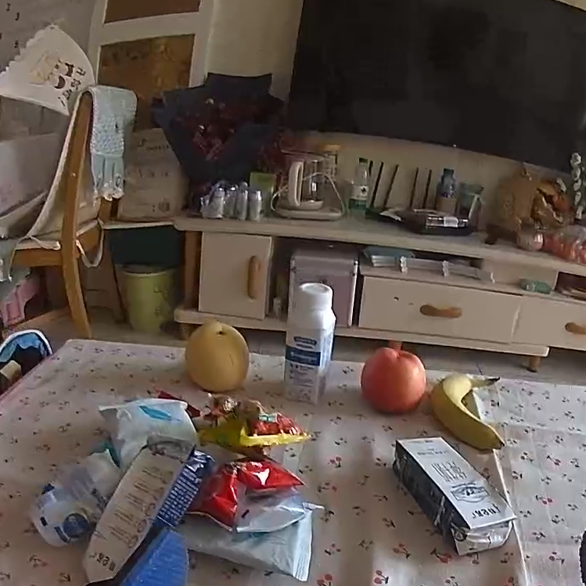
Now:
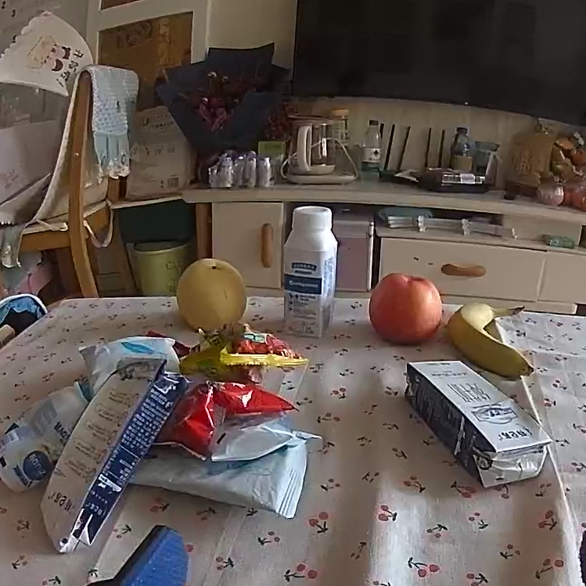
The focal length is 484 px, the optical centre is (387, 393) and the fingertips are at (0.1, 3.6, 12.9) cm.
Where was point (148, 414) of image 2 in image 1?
[181, 489]
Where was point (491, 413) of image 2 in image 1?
[467, 492]
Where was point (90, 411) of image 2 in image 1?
[126, 482]
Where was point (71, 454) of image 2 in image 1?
[111, 520]
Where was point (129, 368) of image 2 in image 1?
[160, 445]
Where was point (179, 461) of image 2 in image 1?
[207, 529]
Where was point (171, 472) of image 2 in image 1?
[201, 539]
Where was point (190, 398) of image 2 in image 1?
[216, 476]
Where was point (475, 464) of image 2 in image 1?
[452, 536]
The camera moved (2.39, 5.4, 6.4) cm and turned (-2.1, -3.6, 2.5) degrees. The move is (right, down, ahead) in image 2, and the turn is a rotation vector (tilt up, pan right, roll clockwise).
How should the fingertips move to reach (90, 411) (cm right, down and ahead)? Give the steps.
In image 1: (126, 482)
Lens distortion: too large to triangulate
Depth by eye ≈ 29.0 cm
Right of the camera ≈ -20.7 cm
Down from the camera ≈ 1.2 cm
From the fingertips = (right, down, depth) - fingertips = (-20.7, 1.2, 29.0) - (0.1, 3.6, 12.9) = (-20.8, -2.4, 16.1) cm
Between the fingers? no
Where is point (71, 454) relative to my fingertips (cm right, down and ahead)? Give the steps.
In image 1: (111, 520)
Lens distortion: too large to triangulate
Depth by eye ≈ 27.4 cm
Right of the camera ≈ -21.4 cm
Down from the camera ≈ 4.1 cm
From the fingertips = (right, down, depth) - fingertips = (-21.4, 4.1, 27.4) - (0.1, 3.6, 12.9) = (-21.5, 0.5, 14.5) cm
Between the fingers? no
